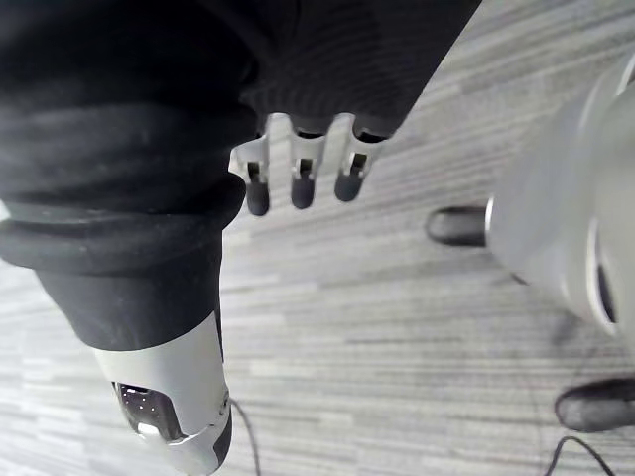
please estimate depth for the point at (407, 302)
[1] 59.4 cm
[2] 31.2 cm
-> 1
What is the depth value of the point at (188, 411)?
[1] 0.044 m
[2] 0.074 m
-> 2
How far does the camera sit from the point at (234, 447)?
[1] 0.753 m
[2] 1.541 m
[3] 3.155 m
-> 1
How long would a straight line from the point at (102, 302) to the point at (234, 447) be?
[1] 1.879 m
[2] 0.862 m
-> 2
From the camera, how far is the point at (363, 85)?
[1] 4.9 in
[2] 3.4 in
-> 2
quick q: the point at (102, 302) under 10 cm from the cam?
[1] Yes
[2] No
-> 1
